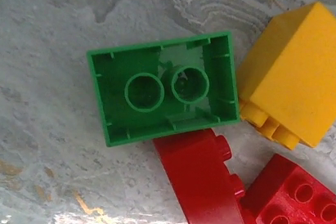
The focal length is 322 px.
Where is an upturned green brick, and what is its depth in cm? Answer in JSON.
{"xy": [163, 87], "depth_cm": 10.9}
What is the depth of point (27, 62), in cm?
11.8
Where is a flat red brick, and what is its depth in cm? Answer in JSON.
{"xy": [313, 221], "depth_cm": 13.7}
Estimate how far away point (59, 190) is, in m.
0.13
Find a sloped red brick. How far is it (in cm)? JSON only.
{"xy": [210, 212], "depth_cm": 11.3}
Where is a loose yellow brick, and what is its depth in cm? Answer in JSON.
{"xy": [302, 70], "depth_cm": 10.6}
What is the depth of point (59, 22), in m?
0.12
